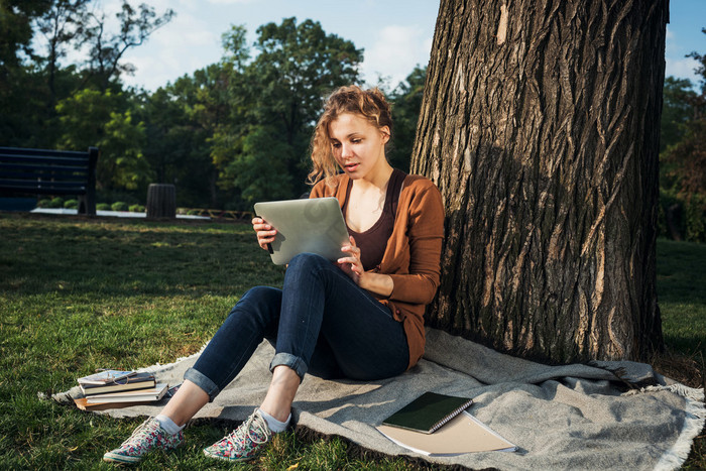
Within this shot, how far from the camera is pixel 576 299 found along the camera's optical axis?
293 centimetres

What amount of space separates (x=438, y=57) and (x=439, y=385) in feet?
6.35

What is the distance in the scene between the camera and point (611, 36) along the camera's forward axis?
2.90m

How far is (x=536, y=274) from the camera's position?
2.98 m

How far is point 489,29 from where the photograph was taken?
3.14m

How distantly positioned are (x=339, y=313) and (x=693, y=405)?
162 centimetres

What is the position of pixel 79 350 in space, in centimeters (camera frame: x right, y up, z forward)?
(-172, -72, 355)

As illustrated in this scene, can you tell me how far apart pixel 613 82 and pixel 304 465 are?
2.38 meters

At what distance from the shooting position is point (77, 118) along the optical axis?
2805cm

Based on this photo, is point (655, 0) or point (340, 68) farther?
point (340, 68)

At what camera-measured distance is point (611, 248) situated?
2.93 metres

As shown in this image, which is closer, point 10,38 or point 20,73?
point 10,38

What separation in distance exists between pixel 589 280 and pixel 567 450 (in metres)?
1.07

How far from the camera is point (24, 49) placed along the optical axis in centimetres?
2322

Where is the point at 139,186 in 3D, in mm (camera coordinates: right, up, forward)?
(-12729, 2949, 33719)

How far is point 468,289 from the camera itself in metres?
3.17

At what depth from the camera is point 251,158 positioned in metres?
28.6

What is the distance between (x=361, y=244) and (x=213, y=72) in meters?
43.3

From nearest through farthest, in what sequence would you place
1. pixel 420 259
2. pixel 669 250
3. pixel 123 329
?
pixel 420 259 < pixel 123 329 < pixel 669 250

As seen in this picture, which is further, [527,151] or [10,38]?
[10,38]

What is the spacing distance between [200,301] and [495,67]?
11.4ft

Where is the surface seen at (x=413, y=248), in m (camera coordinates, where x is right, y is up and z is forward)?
(0.30, -0.06, 2.80)

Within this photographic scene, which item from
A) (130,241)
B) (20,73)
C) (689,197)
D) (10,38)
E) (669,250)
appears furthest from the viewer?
(20,73)
